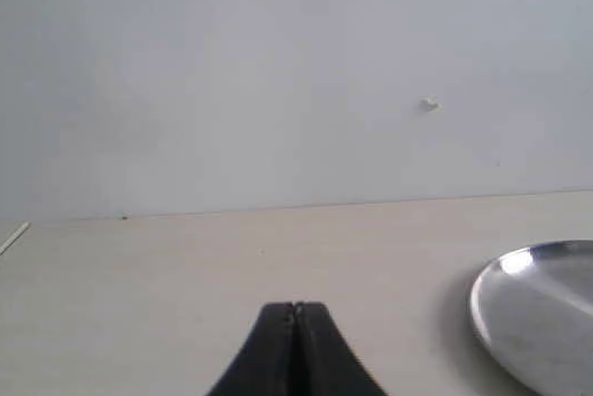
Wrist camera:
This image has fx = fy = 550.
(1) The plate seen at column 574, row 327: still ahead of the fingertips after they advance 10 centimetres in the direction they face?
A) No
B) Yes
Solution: B
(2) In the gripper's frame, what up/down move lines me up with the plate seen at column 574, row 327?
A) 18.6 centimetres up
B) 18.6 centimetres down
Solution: B
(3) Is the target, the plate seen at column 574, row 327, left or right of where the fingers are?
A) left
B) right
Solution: B
